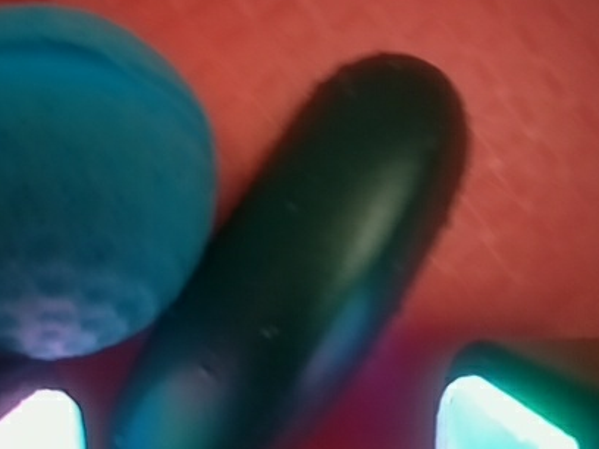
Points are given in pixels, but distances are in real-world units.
The direct distance between point <549, 282> and point <323, 91> works out to 5.0 centimetres.
Seen from the camera, of point <264, 292> and point <549, 282> the further one is point <549, 282>.
The camera sees point <408, 273> at a depth of 6.7 centimetres.
The estimated depth of point <215, 123> from the camera is 7.9 centimetres.
Point <408, 273> and point <310, 128> sit about 2.4 centimetres from each other.
From point <264, 292> to point <215, 123> it is 3.2 centimetres.
Point <301, 170> is at a depth of 6.4 centimetres.
Point <310, 128> appears at a camera distance of 6.6 centimetres.
